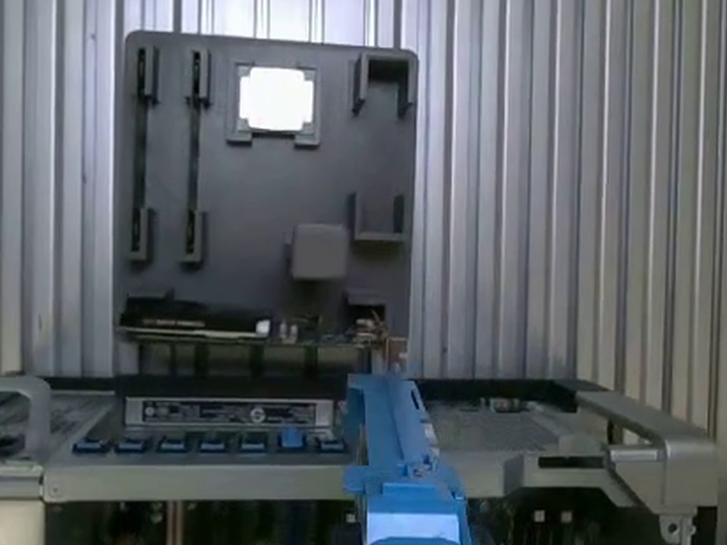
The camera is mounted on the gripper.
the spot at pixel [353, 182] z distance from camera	49.8 centimetres.
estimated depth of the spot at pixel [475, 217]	52.3 centimetres.
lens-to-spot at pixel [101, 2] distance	48.0 centimetres.
